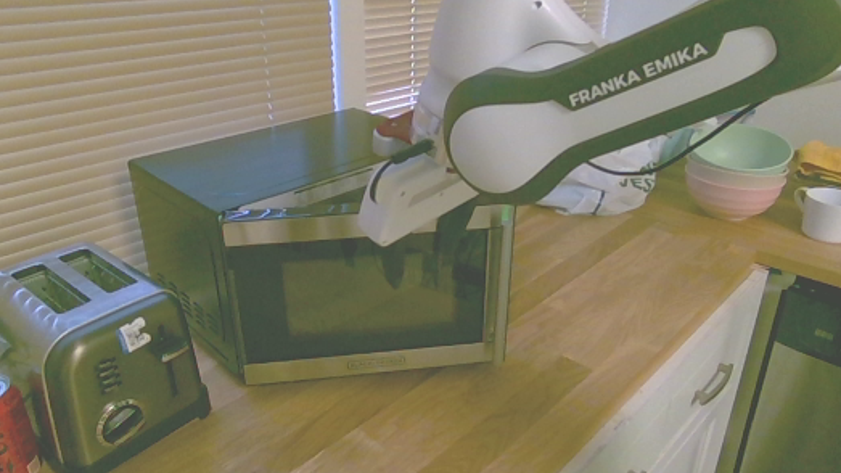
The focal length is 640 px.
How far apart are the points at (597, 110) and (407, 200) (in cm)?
22.6
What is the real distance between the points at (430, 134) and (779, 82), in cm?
28.9
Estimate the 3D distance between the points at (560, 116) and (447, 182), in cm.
22.7
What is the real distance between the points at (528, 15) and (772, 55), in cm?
19.5
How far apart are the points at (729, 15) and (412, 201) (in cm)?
31.6
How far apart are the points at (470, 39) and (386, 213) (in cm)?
16.7
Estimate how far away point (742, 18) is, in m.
0.336
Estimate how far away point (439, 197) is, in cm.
62.3
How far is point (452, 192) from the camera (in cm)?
63.7
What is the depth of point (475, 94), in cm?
43.6
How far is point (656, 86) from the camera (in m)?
0.369
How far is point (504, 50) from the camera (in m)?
0.506
